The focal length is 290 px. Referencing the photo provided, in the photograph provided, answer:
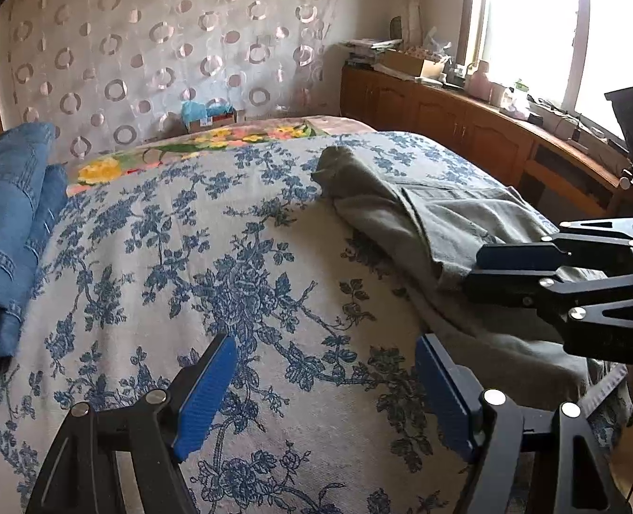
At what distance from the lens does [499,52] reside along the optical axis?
1142mm

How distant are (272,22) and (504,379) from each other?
78.86 inches

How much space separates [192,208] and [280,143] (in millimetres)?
162

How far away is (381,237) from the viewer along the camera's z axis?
18.8 centimetres

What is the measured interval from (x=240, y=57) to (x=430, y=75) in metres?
1.143

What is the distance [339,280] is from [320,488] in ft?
0.392

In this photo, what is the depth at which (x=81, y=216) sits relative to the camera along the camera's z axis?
0.732 feet

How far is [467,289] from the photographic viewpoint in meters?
0.143

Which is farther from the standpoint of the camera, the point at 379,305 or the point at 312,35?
the point at 312,35

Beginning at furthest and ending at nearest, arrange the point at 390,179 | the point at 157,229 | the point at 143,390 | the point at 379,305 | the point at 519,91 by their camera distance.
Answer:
the point at 519,91 > the point at 390,179 > the point at 157,229 > the point at 379,305 > the point at 143,390

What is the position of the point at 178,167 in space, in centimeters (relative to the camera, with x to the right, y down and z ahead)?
(-15.6, -10.1, 29.1)

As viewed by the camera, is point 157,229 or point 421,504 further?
point 157,229

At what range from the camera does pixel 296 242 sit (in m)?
0.203

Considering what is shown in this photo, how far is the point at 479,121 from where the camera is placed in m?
1.093

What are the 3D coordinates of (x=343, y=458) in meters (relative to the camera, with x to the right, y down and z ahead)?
(0.011, 0.085, 0.101)

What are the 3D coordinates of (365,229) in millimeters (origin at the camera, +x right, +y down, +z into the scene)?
(34, -20, 201)

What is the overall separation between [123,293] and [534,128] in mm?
1481

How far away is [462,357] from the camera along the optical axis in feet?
0.427

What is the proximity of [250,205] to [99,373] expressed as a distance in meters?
0.172

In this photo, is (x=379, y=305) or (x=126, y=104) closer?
(x=379, y=305)

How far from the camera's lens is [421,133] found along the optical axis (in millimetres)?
1428

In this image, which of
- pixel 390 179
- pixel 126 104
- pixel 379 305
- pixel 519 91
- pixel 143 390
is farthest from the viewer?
pixel 126 104

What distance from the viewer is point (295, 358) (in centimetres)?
13.8
